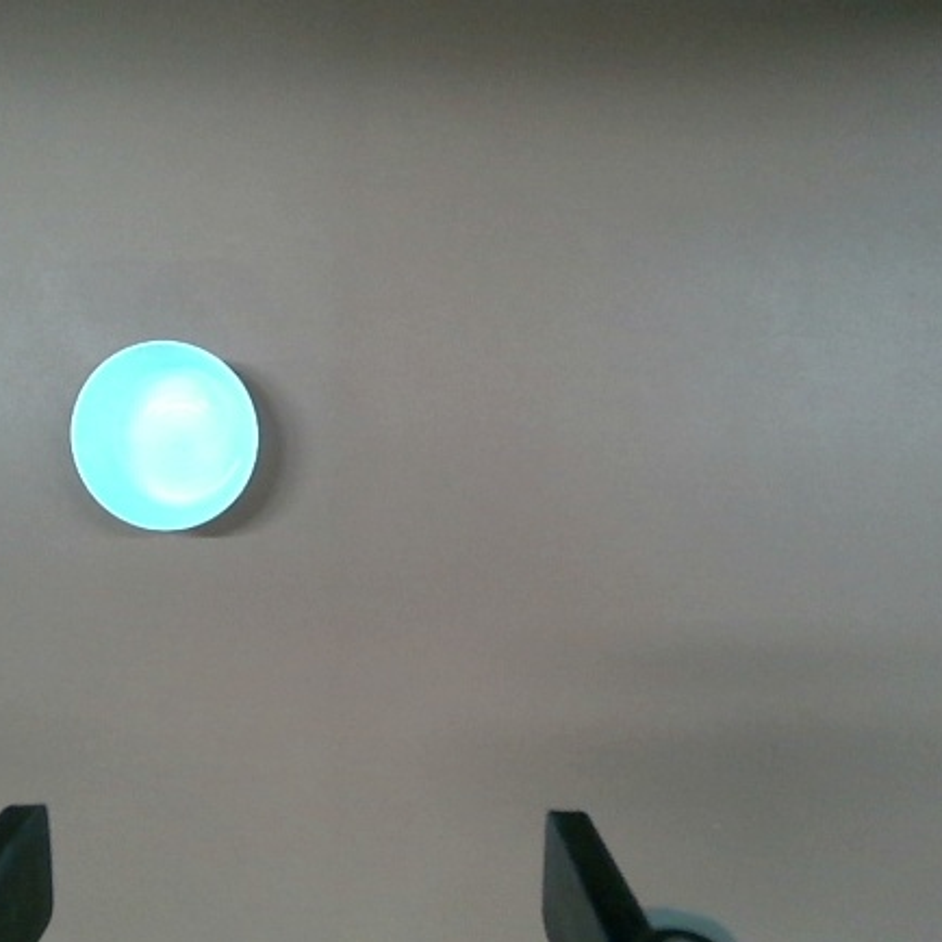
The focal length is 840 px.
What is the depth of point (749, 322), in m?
0.553
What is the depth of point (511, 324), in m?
0.559
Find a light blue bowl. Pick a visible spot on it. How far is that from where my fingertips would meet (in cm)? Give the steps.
Where the fingertips would meet: pixel (306, 830), depth: about 16.4 cm
Light blue bowl: pixel (166, 424), depth: about 56.3 cm
Ahead = object depth - fingertip depth = 56.3 - 16.4 = 39.9 cm
Right of the fingertips: about -12.0 cm
Down from the fingertips: about -12.7 cm
Distance = sqrt(ahead^2 + right^2 + down^2) = sqrt(39.9^2 + (-12.0)^2 + (-12.7)^2) = 43.6 cm
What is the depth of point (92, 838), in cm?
59.2
